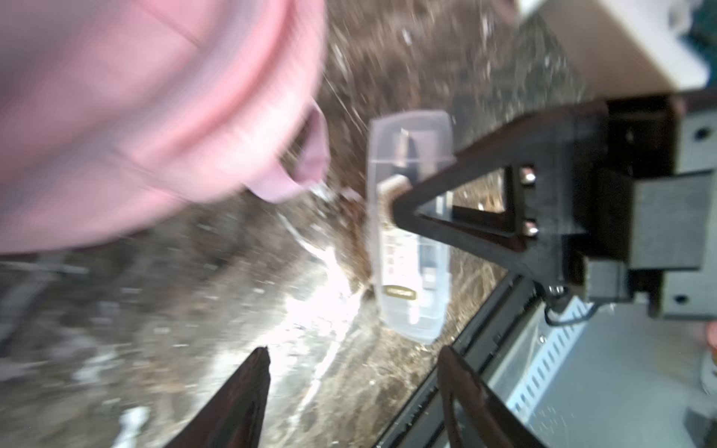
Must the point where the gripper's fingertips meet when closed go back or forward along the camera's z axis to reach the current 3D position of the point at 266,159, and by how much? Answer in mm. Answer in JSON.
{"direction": "forward", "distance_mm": 36}

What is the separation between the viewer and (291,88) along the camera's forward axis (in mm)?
124

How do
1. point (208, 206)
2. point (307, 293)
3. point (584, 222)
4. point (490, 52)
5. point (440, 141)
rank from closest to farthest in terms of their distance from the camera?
point (584, 222)
point (440, 141)
point (208, 206)
point (307, 293)
point (490, 52)

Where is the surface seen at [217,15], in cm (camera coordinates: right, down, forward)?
(-5.8, -8.1, 10.9)

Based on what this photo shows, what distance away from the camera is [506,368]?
0.253 meters

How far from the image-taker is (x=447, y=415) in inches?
3.41

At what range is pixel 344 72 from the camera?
0.641ft

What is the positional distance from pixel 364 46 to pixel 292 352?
0.737ft

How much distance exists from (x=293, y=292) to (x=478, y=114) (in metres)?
0.229

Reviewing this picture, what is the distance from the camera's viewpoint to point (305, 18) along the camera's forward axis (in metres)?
0.127

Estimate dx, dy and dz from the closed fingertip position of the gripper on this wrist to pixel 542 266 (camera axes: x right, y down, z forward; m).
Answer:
(0.080, -0.032, 0.010)

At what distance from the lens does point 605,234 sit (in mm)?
92

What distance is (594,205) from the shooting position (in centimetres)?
9.4

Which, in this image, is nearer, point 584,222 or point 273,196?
point 584,222

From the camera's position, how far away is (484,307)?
246 millimetres

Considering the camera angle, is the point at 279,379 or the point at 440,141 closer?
the point at 440,141

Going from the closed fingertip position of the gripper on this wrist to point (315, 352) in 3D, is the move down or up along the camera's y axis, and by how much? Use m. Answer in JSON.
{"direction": "down", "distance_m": 0.043}

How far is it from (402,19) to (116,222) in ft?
0.791

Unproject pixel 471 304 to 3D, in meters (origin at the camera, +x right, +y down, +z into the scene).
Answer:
(0.115, 0.079, 0.240)

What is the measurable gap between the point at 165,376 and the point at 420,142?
198mm

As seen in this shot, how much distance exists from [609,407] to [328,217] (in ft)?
1.402

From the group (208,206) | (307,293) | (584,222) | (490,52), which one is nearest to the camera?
(584,222)

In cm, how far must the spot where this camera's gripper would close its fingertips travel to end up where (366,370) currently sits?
12.5

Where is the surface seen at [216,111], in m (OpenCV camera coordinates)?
(-0.062, -0.045, 0.116)

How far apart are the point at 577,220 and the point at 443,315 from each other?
0.091 metres

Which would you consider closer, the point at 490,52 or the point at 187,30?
the point at 187,30

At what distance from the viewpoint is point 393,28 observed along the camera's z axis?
212mm
